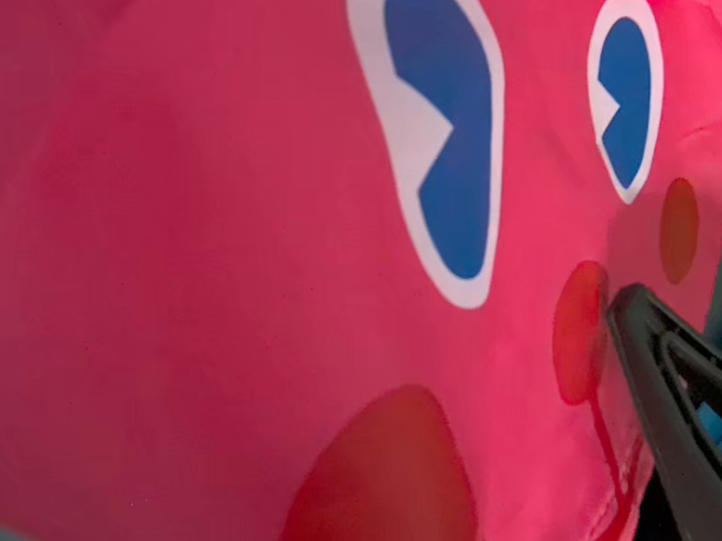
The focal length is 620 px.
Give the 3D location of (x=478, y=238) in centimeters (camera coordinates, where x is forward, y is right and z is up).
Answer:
(13.5, 2.7, 0.7)

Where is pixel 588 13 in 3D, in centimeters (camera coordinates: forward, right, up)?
(14.9, 5.7, 6.0)

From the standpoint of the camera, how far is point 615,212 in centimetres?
15.9

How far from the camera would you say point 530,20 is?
13.9 cm

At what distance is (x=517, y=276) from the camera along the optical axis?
0.141m

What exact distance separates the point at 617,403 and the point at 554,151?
63 millimetres

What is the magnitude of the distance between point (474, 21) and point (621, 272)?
74 mm

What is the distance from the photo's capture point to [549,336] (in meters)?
0.143

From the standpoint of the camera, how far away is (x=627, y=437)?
0.500 ft

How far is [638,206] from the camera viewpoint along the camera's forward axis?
0.166m

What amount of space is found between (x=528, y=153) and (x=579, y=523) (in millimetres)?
82

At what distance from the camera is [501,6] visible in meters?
0.133

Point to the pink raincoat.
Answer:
(200, 224)

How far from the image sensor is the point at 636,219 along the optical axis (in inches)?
6.49

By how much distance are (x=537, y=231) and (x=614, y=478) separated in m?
0.061
